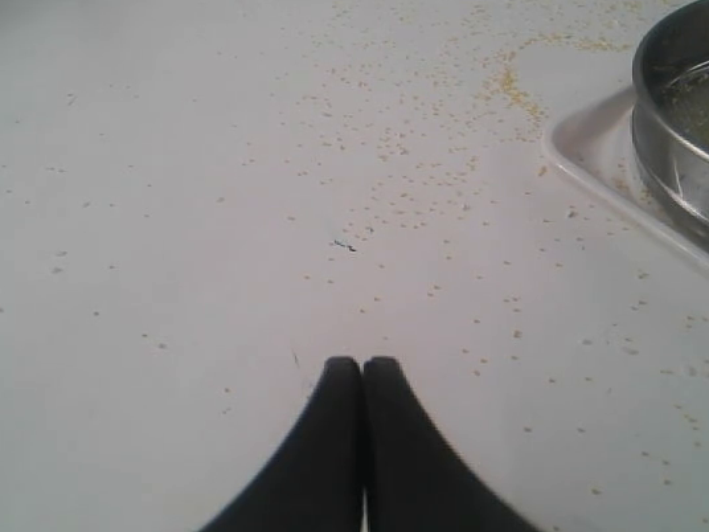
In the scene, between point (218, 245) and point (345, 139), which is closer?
point (218, 245)

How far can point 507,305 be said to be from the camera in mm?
291

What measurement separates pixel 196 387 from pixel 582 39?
340 mm

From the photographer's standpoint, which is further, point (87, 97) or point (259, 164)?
point (87, 97)

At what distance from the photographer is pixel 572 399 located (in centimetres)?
25.7

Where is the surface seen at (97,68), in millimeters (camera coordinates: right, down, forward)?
(-190, -146, 477)

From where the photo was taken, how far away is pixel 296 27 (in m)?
0.49

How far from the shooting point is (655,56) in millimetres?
343

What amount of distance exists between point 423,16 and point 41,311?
335 millimetres

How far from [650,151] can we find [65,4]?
0.50 m

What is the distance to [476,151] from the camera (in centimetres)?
36.6

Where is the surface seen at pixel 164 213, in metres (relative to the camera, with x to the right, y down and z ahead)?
(-0.105, -0.029, 0.358)

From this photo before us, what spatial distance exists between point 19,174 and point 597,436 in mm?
351

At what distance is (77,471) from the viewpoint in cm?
25.8

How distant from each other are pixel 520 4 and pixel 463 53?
8.1 cm

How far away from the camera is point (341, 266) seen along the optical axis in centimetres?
31.7

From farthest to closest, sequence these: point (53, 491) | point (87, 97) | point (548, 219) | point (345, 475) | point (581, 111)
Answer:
point (87, 97) → point (581, 111) → point (548, 219) → point (53, 491) → point (345, 475)

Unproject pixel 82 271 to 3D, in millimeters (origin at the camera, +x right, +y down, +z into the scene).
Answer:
(-138, 3, 333)

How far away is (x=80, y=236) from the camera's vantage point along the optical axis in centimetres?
35.2

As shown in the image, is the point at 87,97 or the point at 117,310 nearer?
the point at 117,310

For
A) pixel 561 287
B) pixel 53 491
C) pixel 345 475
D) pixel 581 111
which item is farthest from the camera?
pixel 581 111

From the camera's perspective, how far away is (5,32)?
53.3 centimetres

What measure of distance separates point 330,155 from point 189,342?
142 mm
